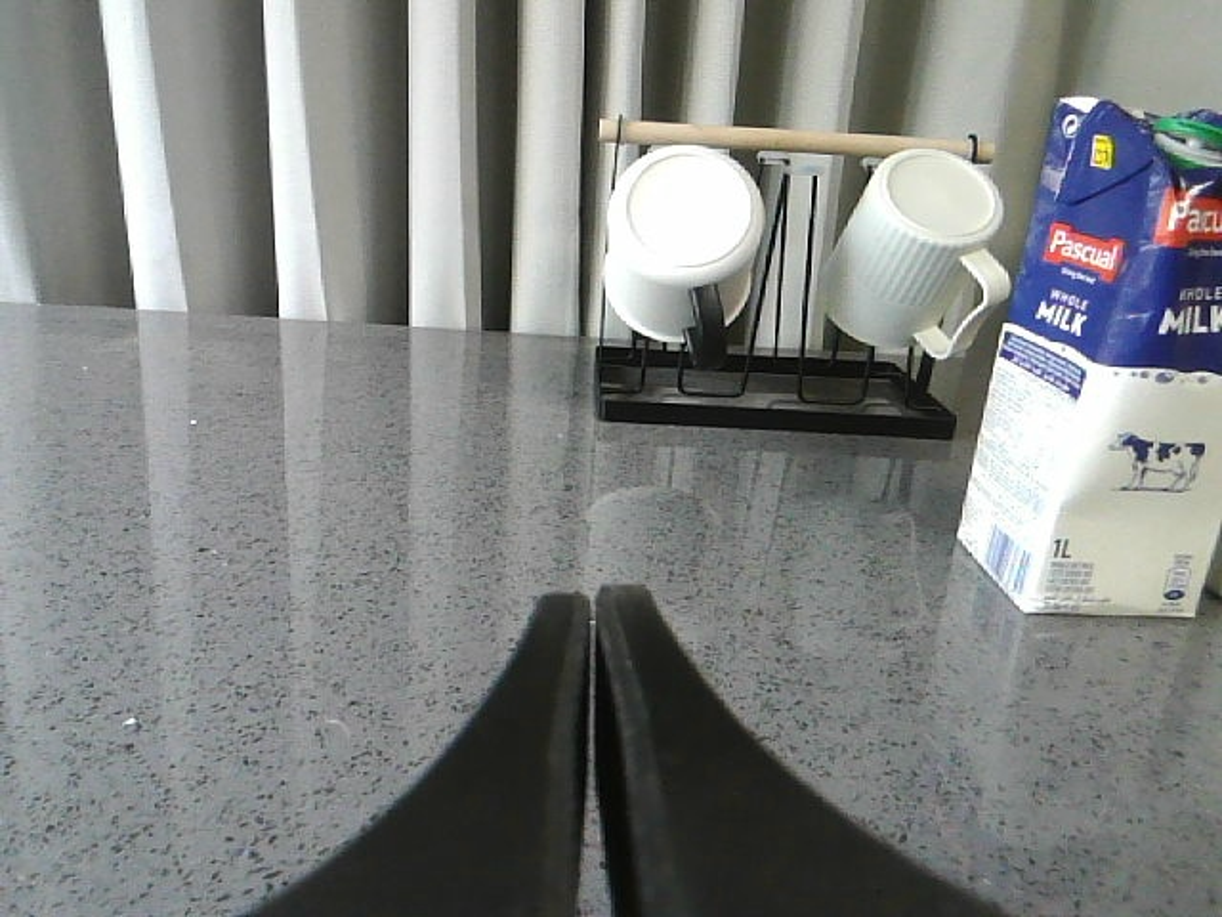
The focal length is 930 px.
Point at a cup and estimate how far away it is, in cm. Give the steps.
Location: (927, 214)
Endpoints: (880, 349), (974, 168)
Size in the image = √((974 - 880)² + (349 - 168)²) = 204 px
Physical size ≈ 11.8 cm
Depth = focal length · physical size / size in the image = 930 · 11.8 / 204 = 53.8 cm
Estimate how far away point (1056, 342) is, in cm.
38.4
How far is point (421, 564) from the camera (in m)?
0.404
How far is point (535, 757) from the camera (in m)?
0.076
